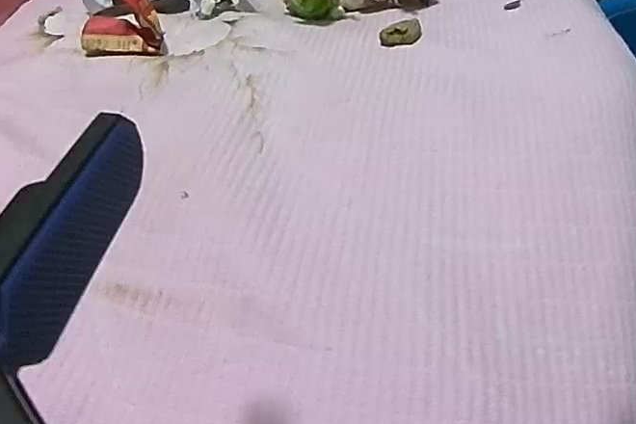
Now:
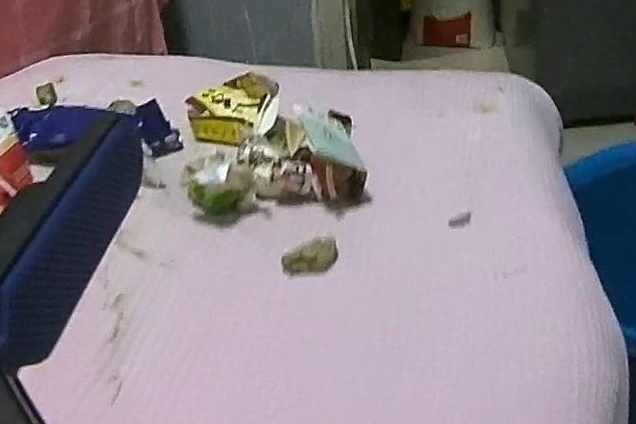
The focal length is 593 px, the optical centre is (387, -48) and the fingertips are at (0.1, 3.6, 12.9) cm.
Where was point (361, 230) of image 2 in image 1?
[436, 19]
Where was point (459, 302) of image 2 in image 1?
[523, 53]
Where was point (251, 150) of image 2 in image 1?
out of view
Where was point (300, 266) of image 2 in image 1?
[395, 38]
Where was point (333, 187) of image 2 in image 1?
out of view
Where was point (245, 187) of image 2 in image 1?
out of view
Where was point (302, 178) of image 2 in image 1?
out of view
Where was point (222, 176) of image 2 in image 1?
out of view
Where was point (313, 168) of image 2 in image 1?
out of view
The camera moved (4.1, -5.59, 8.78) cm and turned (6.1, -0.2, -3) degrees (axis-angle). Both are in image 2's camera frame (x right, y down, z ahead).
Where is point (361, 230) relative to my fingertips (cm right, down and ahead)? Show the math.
In image 1: (436, 19)
Lens distortion: too large to triangulate
Estimated depth ≈ 27.2 cm
Right of the camera ≈ -1.3 cm
Down from the camera ≈ 13.9 cm
Offset = (right, down, depth) − fingertips = (-1.3, 13.9, 27.2) − (0.1, 3.6, 12.9) = (-1.4, 10.3, 14.3) cm
Is that point where the fingertips would close? no
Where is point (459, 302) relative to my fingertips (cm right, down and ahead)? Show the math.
In image 1: (523, 53)
Lens distortion: too large to triangulate
Estimated depth ≈ 21.8 cm
Right of the camera ≈ 3.0 cm
Down from the camera ≈ 14.8 cm
Offset = (right, down, depth) − fingertips = (3.0, 14.8, 21.8) − (0.1, 3.6, 12.9) = (2.9, 11.2, 8.9) cm
Is that point where the fingertips would close? no
